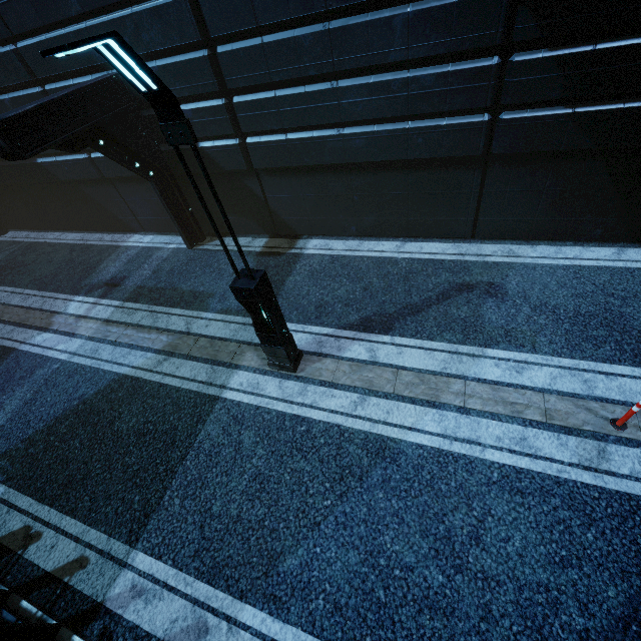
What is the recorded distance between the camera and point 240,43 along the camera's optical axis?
691 cm

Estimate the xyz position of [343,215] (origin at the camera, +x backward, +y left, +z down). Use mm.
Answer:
(-9469, -666, -3092)

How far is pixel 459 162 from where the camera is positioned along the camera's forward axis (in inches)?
293

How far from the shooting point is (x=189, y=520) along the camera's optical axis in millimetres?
5324

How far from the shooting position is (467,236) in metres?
8.73

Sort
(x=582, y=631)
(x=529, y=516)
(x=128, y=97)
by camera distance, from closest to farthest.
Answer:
(x=582, y=631), (x=529, y=516), (x=128, y=97)

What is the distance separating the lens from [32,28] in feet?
27.0

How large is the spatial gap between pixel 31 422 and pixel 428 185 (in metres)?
11.0

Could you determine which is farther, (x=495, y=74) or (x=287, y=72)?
(x=287, y=72)

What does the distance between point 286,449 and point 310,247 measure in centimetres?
621

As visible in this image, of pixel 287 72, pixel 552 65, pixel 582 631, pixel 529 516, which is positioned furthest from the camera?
pixel 287 72

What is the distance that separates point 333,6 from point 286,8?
3.05 ft

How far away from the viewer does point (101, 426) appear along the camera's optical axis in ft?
22.8

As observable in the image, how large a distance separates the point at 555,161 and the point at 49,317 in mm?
14304

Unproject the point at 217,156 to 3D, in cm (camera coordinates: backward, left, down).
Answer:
(-907, 291, -463)

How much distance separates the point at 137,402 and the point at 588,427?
28.3ft

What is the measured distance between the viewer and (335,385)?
6.56 meters

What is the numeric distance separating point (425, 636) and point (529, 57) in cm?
901

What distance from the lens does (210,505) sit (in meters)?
5.42

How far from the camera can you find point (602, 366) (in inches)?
226

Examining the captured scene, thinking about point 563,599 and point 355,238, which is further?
point 355,238

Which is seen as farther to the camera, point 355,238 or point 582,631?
point 355,238

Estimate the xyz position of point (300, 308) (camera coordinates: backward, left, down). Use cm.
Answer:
(-822, 50, -30)
